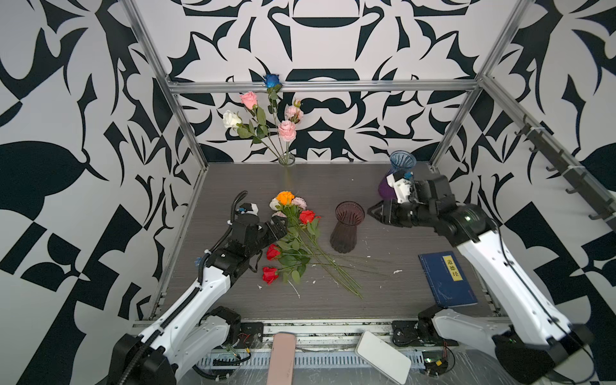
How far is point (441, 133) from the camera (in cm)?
116.6
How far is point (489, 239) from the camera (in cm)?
44.8
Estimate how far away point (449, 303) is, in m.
0.81
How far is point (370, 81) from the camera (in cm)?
96.4
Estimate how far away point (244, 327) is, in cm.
76.5
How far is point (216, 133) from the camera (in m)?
1.15
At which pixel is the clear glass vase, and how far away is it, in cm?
(286, 159), 99.9 cm
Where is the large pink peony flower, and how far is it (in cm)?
(286, 129), 88.1 cm
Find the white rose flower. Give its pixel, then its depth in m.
(231, 119), 0.766 m
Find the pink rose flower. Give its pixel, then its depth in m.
(250, 99), 0.842 m
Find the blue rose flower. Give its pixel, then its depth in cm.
(272, 81), 88.2 cm
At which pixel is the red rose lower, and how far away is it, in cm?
(269, 274), 83.8 cm
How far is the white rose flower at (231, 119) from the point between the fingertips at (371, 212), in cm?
51.7
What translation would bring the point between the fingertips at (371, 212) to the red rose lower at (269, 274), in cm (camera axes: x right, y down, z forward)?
-31.7, 22.8, 13.3
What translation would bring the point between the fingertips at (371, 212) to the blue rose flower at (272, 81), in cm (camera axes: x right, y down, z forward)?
-31.2, -45.6, 17.7
